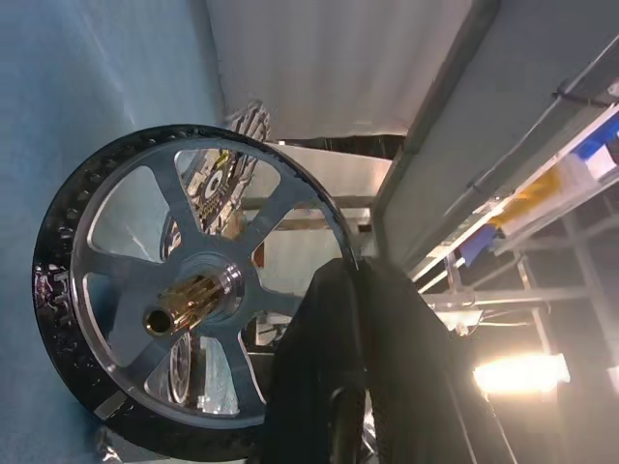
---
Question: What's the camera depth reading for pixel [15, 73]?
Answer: About 13.5 centimeters from the camera.

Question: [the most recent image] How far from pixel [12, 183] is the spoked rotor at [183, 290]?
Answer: I get 8.6 centimeters.

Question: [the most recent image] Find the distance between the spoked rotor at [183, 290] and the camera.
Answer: About 9.9 centimeters.

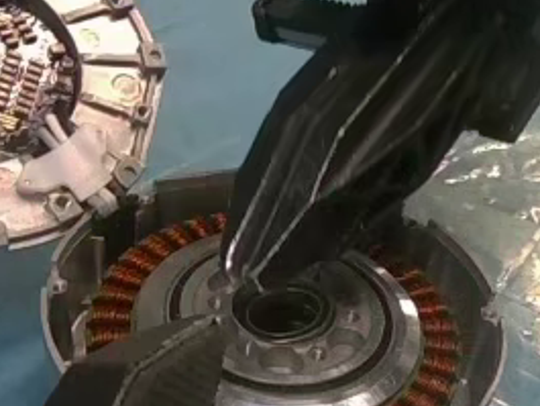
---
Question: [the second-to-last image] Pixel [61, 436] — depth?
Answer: 15.3 centimeters from the camera.

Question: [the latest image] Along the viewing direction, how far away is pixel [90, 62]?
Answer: 20.1 centimeters.

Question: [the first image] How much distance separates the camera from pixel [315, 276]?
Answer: Around 8.4 centimeters.

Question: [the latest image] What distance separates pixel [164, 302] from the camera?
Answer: Pixel [164, 302] sits about 17.0 centimeters away.

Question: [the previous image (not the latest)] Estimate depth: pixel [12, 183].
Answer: It's 13.1 centimeters away.

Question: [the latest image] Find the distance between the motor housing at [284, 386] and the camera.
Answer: It's roughly 15.7 centimeters from the lens.

